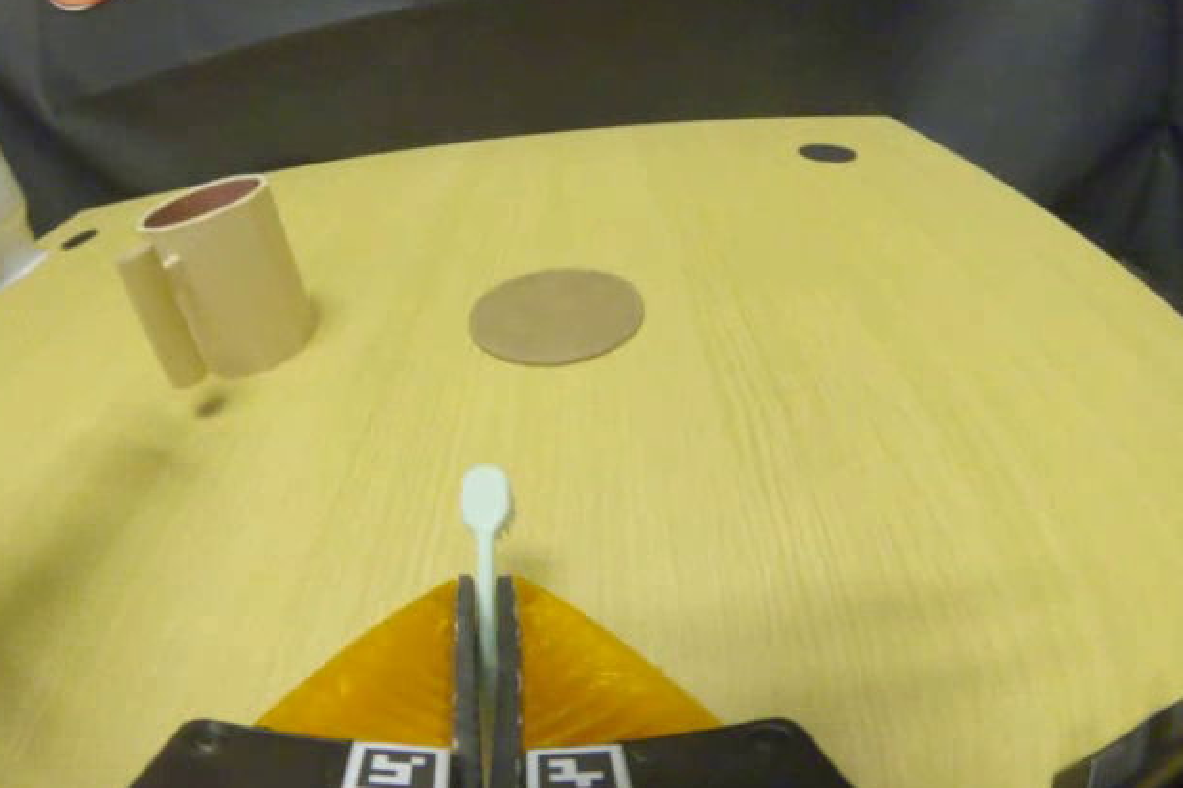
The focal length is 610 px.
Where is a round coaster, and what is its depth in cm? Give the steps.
Location: (556, 316)
Endpoints: (469, 317), (642, 317)
Size in pixels = 642 - 469 = 173 px
Real size: about 9.5 cm
Distance from the camera = focal length * real size / size in pixels = 610 * 9.5 / 173 = 33.5 cm
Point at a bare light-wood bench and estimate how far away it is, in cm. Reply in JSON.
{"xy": [801, 408], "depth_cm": 24.0}
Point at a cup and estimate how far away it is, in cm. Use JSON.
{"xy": [221, 276], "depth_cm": 29.4}
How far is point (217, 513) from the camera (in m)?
0.234
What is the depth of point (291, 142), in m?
0.703
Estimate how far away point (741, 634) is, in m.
0.156
